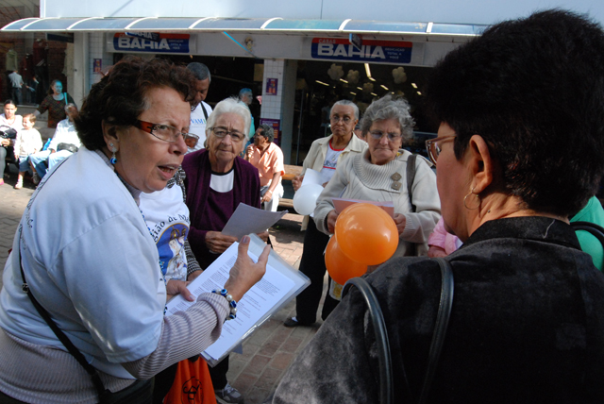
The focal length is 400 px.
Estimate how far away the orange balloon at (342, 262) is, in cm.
238.9
